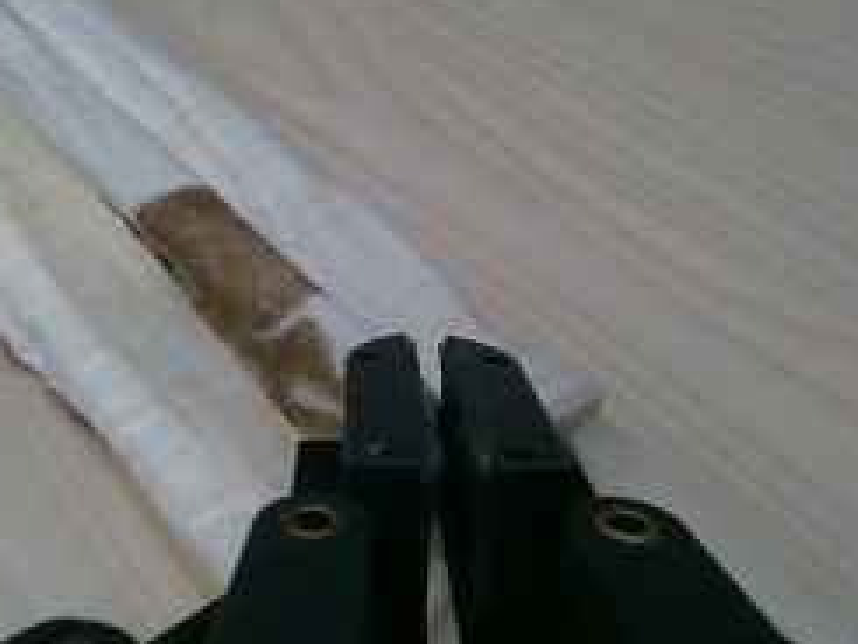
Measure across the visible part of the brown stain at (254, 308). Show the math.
Physical size ≈ 1.9 cm
Opposite edges: (222, 335), (298, 273)
Size in the image = √((298 − 222)² + (335 − 273)²) = 98 px
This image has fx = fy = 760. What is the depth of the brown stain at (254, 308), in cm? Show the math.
Distance from the camera = focal length × physical size ÷ size in the image = 760 × 1.9 ÷ 98 = 14.7 cm
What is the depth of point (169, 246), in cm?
15.8
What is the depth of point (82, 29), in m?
0.217
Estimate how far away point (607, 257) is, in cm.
17.8
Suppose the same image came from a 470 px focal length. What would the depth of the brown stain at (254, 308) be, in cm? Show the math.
Distance from the camera = focal length × physical size ÷ size in the image = 470 × 1.9 ÷ 98 = 9.1 cm
